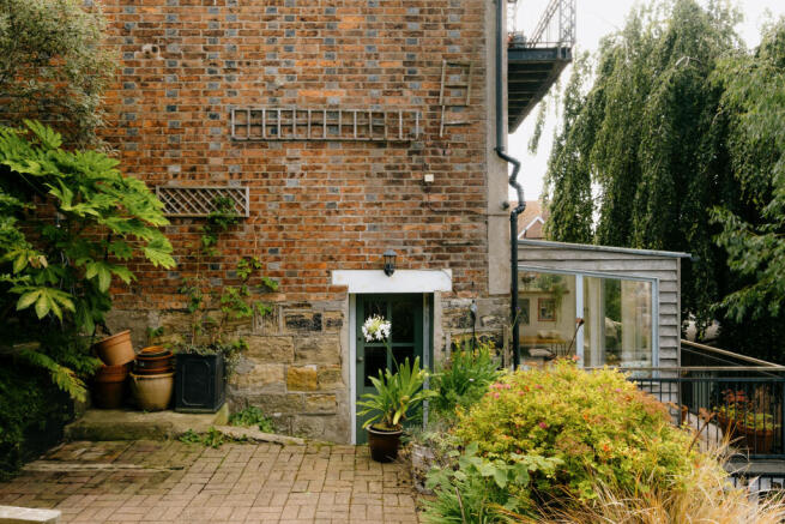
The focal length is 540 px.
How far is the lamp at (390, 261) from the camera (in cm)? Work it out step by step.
Endpoints: (389, 249), (389, 276)
Actual size ≈ 26.1 cm
Size in the image = 276 - 249 = 27 px
Distance = focal length × actual size / size in the image = 540 × 26.1 / 27 = 522.0 cm
